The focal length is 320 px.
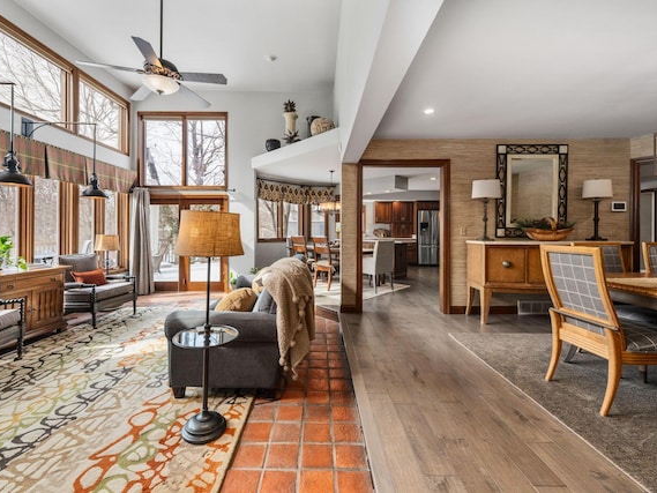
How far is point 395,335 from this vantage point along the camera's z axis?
3.49m

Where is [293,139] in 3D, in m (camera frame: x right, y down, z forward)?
(-0.65, -1.98, 5.93)

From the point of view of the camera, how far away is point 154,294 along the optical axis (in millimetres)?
6081

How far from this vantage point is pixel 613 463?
1567mm

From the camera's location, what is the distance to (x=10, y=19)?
379 centimetres

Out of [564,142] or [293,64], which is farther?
[293,64]

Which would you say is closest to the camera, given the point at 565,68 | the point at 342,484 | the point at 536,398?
the point at 342,484

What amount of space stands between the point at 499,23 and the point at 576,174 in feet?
10.8

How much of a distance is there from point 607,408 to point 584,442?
1.27 ft

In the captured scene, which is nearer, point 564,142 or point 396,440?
point 396,440

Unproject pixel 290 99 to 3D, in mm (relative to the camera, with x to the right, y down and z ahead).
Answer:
(-775, -2923, 6417)

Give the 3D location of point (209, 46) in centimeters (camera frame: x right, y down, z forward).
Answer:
(-185, -309, 493)

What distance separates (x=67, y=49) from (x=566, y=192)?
7.41 metres

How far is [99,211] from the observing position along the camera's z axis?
17.5 ft

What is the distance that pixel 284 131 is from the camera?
21.0 ft

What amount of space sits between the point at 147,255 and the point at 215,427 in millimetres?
5213

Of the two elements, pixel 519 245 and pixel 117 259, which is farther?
pixel 117 259

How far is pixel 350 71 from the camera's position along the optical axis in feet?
9.04

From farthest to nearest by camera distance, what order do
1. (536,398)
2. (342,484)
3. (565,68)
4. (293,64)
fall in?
(293,64)
(565,68)
(536,398)
(342,484)

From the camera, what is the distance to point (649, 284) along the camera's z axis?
2.23m

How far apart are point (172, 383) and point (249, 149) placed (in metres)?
5.04

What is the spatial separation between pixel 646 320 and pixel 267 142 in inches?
221

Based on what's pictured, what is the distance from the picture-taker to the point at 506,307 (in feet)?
14.6
